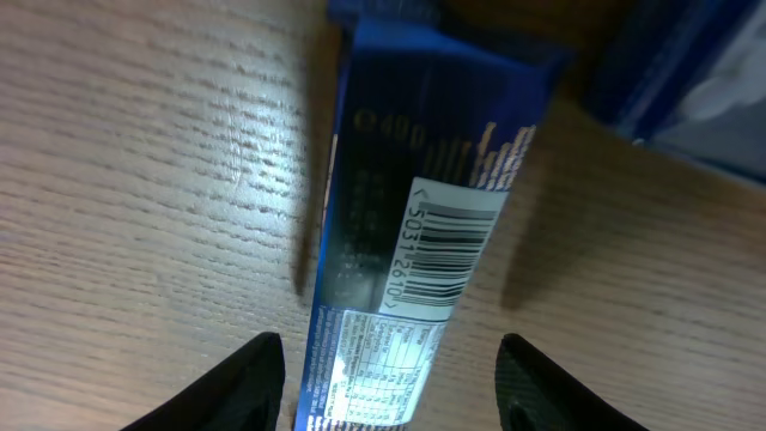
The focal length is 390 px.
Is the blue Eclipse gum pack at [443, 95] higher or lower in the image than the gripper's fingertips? higher
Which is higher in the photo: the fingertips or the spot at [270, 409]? the fingertips
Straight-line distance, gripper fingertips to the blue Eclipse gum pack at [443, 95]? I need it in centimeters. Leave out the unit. 6.5
